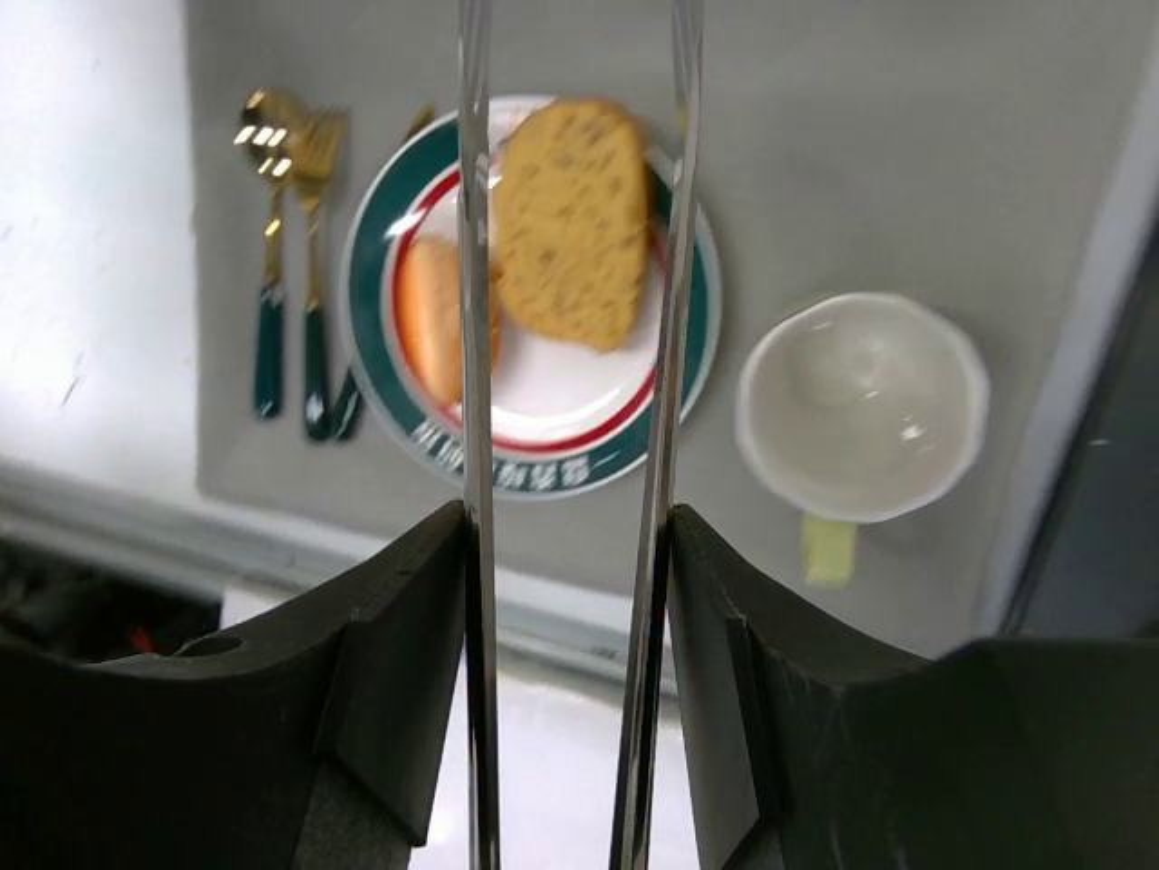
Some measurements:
Can you estimate how long the bread seen at x=573, y=173 is? I need it in inches. Leave out the unit.
=> 4.3
the bread seen at x=573, y=173, width
I need it in inches. Leave out the unit.
=> 2.9
Which is further off, the bread seen at x=573, y=173 or the gold spoon seen at x=272, y=113?
=> gold spoon
